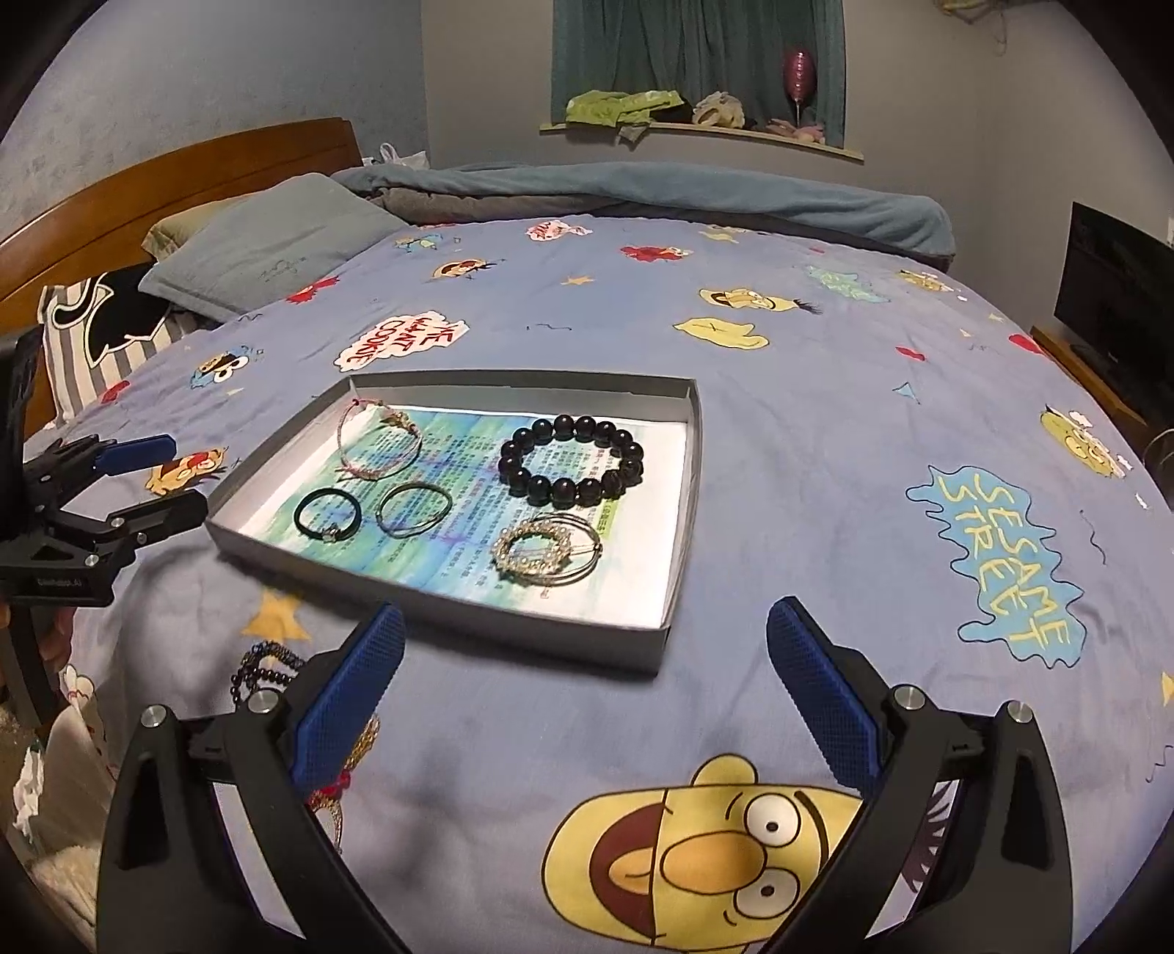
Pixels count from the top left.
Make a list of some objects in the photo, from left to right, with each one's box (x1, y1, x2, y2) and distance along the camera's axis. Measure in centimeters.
blue pillow: [139, 173, 407, 323]; 73.6 cm
gray shallow box: [207, 370, 702, 672]; 25.2 cm
silver bracelet: [336, 398, 423, 481]; 35.0 cm
silver bracelet: [491, 511, 603, 586]; 21.8 cm
dark bangle bracelet: [497, 415, 644, 509]; 25.3 cm
yellow green cloth: [566, 90, 683, 127]; 161.3 cm

